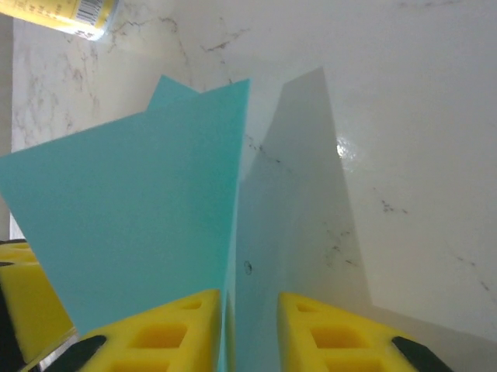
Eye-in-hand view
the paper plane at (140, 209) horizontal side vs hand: Left.
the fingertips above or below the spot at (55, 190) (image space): Below.
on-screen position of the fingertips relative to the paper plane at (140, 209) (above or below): Below.
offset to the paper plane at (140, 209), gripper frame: 0.038 m left / 0.022 m up / 0.022 m forward.
